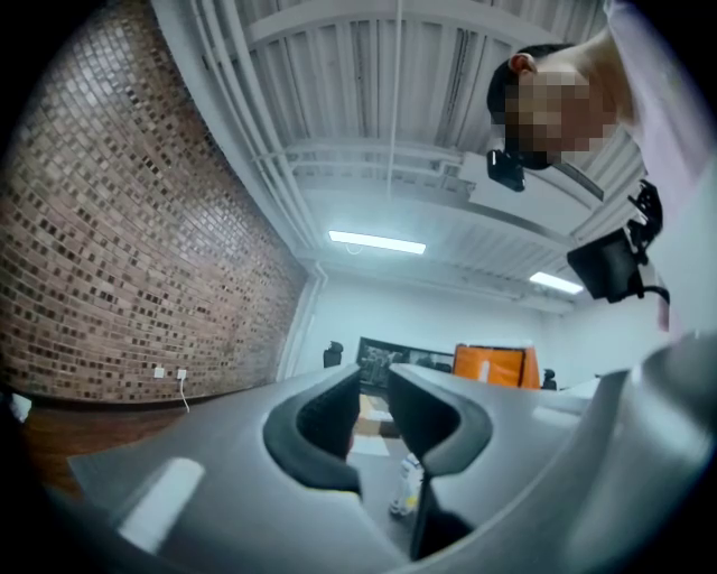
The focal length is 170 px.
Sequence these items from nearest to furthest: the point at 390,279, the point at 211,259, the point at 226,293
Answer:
1. the point at 211,259
2. the point at 226,293
3. the point at 390,279

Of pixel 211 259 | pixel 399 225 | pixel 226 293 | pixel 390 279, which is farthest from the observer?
pixel 390 279

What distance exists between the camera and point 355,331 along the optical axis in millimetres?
2670

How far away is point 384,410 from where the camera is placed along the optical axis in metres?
0.783

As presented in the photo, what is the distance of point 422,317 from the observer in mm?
2666

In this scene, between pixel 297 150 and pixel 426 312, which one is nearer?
pixel 297 150

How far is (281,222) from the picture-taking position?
205.1cm

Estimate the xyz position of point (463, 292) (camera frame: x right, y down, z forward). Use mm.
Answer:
(1652, 135, 2547)

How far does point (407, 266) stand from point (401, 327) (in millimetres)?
994

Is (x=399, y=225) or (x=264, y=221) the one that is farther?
(x=399, y=225)

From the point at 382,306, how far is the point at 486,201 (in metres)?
2.057

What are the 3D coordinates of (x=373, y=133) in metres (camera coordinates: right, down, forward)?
(0.092, -1.318, 1.192)

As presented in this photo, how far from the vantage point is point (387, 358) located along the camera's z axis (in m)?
2.595

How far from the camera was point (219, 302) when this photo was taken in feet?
4.464

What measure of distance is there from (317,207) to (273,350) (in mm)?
2248

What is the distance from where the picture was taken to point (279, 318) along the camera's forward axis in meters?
2.455

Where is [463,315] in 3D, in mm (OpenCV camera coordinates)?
(1715, 545, 2621)

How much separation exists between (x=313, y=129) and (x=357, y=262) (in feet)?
5.882

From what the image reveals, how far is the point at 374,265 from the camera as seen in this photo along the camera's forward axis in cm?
254.5

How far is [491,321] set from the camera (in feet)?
8.322

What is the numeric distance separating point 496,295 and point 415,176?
7.795ft

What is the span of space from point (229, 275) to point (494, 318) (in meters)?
3.929

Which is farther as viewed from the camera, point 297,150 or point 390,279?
point 390,279
